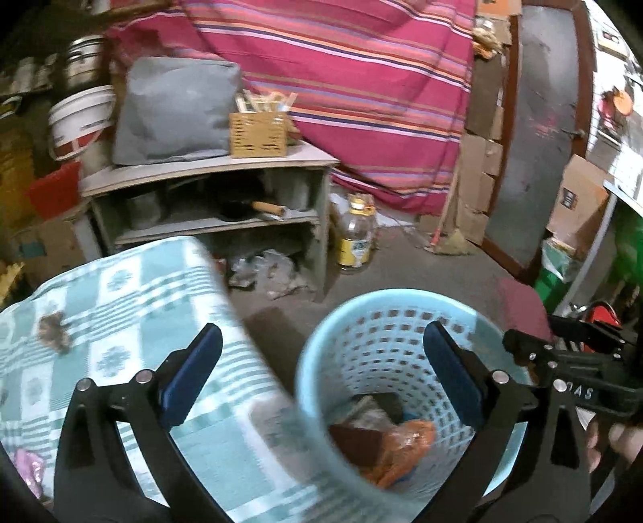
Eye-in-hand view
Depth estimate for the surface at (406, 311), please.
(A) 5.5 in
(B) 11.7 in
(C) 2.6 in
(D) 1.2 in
B
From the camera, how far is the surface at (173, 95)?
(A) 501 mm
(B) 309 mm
A
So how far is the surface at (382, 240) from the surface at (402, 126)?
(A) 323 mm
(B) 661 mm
B
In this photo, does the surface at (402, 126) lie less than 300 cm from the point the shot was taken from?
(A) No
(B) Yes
B
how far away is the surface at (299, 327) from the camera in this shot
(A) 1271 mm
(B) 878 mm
B
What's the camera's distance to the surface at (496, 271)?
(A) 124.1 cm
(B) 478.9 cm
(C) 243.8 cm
A
